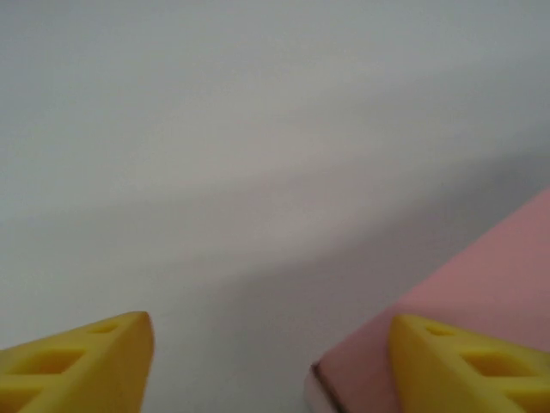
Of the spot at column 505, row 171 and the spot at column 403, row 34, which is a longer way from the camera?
spot at column 403, row 34
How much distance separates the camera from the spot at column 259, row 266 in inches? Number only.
8.3
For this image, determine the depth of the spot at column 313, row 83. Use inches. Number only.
11.6
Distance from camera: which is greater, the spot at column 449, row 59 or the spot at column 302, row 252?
spot at column 449, row 59
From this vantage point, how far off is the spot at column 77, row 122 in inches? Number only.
11.3
